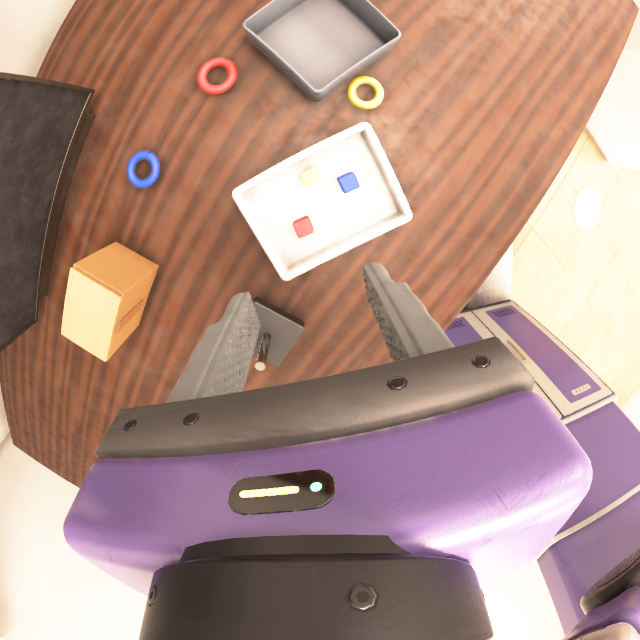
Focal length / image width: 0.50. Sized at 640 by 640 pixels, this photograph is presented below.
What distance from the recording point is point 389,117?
418 millimetres

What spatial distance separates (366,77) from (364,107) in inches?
2.01

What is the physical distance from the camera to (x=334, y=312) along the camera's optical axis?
0.57 metres

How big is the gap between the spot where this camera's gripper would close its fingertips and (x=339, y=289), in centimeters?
37.0

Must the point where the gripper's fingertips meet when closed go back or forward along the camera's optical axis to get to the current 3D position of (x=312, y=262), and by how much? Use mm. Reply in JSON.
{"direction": "forward", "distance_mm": 282}

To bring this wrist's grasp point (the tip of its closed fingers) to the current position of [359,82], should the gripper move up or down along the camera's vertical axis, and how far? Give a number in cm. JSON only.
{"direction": "up", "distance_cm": 34.3}

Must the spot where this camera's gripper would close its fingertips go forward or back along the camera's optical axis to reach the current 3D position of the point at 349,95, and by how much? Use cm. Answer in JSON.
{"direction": "forward", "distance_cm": 20.7}

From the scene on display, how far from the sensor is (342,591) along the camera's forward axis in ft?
0.09

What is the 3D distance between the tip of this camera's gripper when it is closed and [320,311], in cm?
38.4

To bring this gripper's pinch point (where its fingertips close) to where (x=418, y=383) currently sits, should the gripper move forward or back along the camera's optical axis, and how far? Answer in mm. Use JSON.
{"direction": "back", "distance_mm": 119}

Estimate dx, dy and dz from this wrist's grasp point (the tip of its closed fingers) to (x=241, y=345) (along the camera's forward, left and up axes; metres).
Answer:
(-0.038, 0.031, -0.026)

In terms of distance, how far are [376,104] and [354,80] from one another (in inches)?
2.00

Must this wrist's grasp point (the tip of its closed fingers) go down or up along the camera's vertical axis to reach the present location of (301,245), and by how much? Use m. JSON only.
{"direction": "up", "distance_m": 0.104}

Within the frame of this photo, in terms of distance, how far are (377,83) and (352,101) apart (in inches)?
1.98

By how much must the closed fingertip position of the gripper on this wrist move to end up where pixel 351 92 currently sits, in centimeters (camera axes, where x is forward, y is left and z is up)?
(20.4, -5.3, 32.7)

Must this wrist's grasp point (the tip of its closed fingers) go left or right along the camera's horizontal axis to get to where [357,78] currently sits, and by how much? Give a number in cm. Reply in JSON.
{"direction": "right", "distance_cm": 6.3}

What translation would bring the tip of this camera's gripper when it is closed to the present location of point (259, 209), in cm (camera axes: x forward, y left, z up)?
(27.6, 8.7, 15.6)

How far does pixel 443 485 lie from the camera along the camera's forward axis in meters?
0.04

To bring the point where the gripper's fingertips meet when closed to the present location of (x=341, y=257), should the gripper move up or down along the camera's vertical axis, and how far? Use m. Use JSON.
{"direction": "up", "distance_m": 0.091}

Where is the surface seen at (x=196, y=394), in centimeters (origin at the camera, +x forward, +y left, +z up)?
(10.0, 4.2, -2.5)
